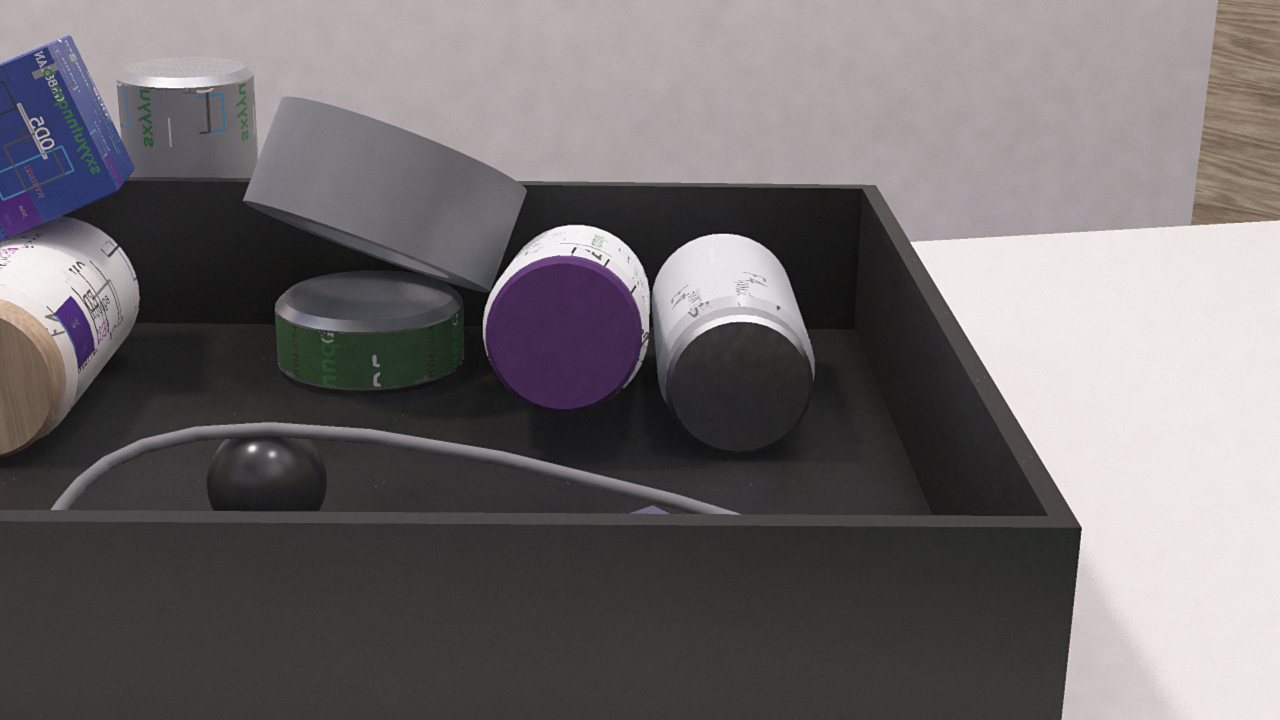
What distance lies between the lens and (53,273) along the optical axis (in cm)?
74.4

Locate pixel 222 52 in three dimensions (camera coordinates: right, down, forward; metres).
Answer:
(-0.292, -0.215, 1.263)

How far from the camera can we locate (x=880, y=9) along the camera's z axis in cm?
137.8

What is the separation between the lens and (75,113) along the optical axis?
75.4 cm

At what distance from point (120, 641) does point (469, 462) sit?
23.5 centimetres

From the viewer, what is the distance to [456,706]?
0.521 meters

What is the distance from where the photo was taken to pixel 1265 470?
2.440ft

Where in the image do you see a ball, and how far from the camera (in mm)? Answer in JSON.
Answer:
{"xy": [267, 475], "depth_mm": 634}

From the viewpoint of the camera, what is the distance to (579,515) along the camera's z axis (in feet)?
1.668

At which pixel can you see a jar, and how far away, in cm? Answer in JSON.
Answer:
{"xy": [731, 344], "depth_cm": 71.9}

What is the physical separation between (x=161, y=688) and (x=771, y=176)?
37.18 inches

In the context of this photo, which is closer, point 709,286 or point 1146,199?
point 709,286

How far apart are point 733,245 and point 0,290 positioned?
1.012 ft

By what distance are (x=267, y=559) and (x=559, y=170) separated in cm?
87.3

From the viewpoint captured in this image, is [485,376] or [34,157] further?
[485,376]

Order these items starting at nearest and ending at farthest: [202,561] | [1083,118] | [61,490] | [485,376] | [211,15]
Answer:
[202,561], [61,490], [485,376], [211,15], [1083,118]

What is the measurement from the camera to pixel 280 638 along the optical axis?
51.2 centimetres

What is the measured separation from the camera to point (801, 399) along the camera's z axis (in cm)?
72.7

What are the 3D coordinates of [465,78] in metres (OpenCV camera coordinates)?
(-0.127, -0.205, 1.313)
